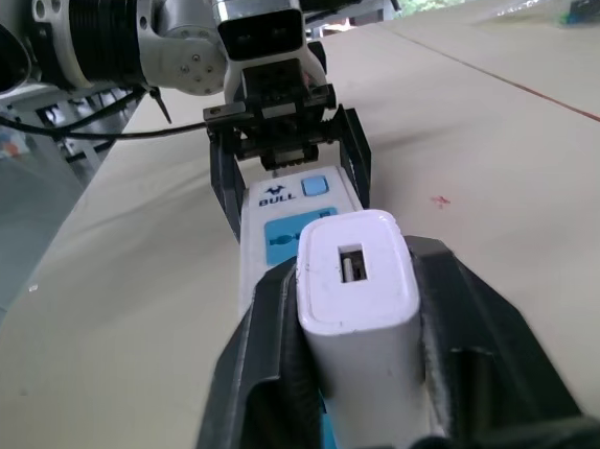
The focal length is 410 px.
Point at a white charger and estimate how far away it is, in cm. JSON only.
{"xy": [359, 300], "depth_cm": 7.2}
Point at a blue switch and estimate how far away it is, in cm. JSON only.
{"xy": [315, 185], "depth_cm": 20.2}
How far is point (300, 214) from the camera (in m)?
0.184
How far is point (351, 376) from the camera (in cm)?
7.5
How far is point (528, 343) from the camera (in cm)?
6.2
